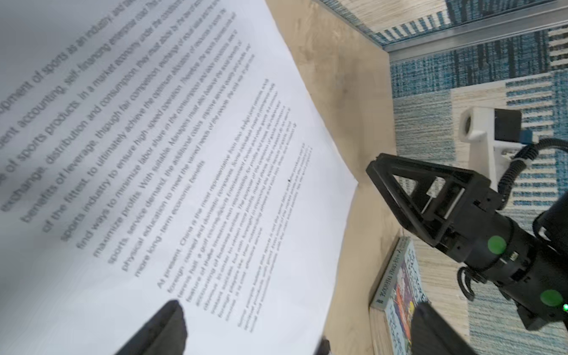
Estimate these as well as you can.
Which one's further back, the surface at (x=165, y=179) or the surface at (x=259, y=297)? The surface at (x=259, y=297)
Which one's further back, the surface at (x=138, y=220) or the surface at (x=59, y=155)? The surface at (x=138, y=220)
How far apart are the surface at (x=112, y=335) and the surface at (x=121, y=112) in real space, point to point, in centimetres? 8.5 cm
I need the actual distance from the surface at (x=138, y=220) to the surface at (x=165, y=179), not the on-screen one. (Unit: centimetres) 2.1 cm
How much distance separates the camera from the surface at (x=121, y=112), in centimetres? 12.7 cm
Work out how far the surface at (x=78, y=193) is from the surface at (x=259, y=297). (Unit: centimetres) 12.2 cm
